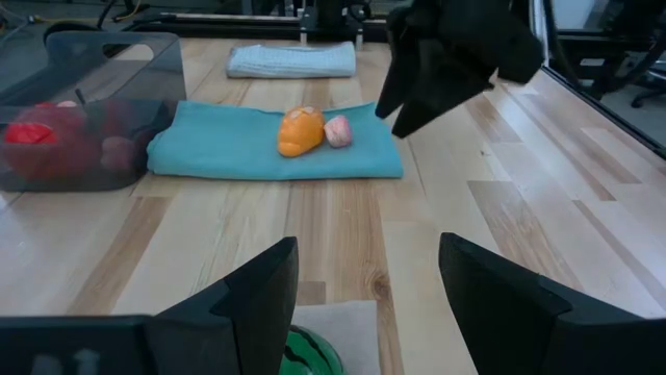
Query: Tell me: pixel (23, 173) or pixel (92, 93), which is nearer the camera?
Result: Out of pixel (23, 173) and pixel (92, 93), closest to the camera is pixel (23, 173).
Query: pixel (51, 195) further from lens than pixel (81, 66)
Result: No.
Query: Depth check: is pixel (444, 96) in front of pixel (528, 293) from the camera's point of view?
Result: No.
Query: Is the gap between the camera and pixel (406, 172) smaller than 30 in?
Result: Yes.
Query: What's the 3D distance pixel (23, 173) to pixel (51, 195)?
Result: The actual distance between pixel (23, 173) and pixel (51, 195) is close to 1.0 in.
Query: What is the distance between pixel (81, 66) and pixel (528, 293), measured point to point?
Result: Pixel (81, 66) and pixel (528, 293) are 19.8 in apart.
